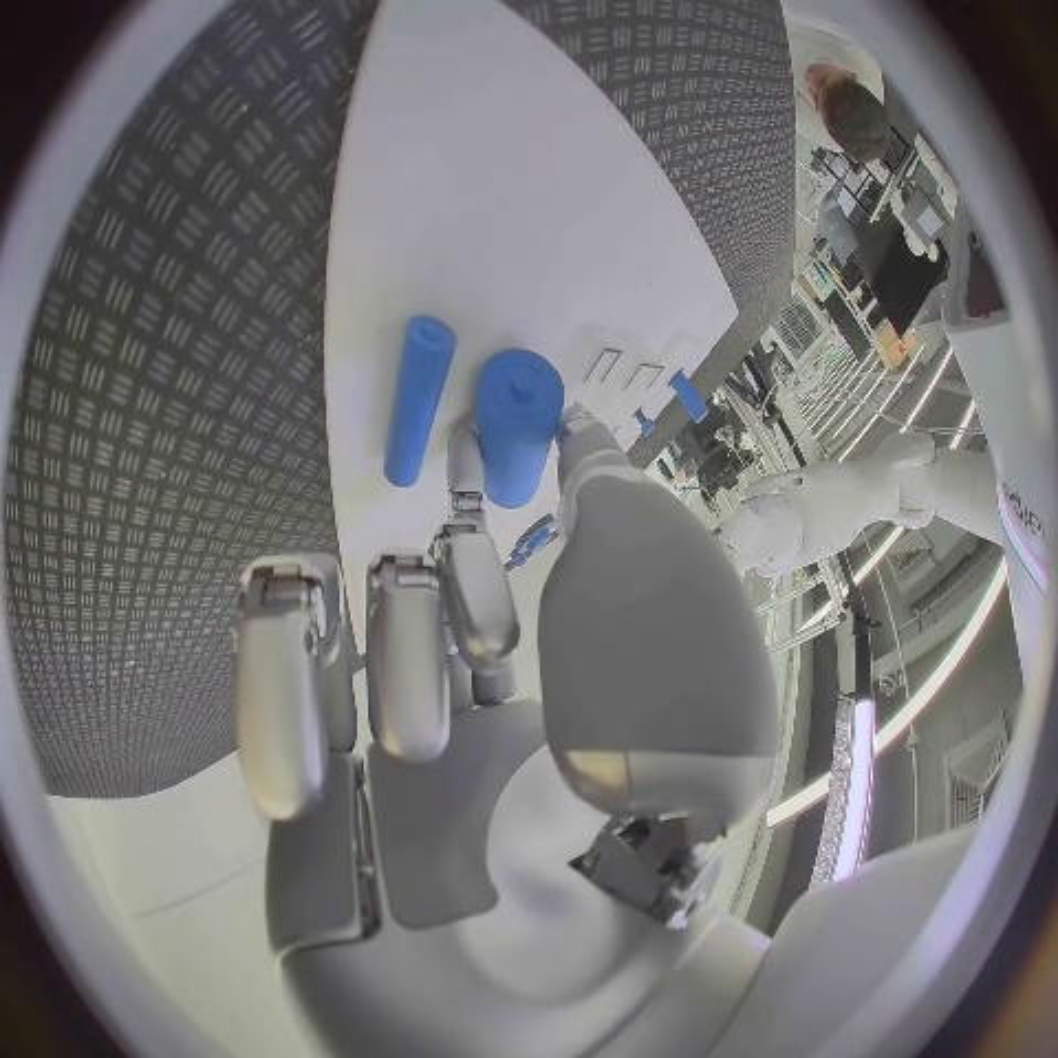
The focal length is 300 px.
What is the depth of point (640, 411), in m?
0.257
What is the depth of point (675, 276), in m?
0.134
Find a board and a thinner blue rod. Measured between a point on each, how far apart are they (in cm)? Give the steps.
Board: pixel (510, 199), depth ~ 6.2 cm
Thinner blue rod: pixel (422, 397), depth ~ 7.9 cm
Gap in the image plane ~ 4.9 cm
Depth gap = 7.9 - 6.2 = 1.7 cm
Total distance = sqrt(gap in the image plane**2 + depth gap**2) = sqrt(4.9**2 + 1.7**2) = 5.2 cm
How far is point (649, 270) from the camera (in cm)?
11.8
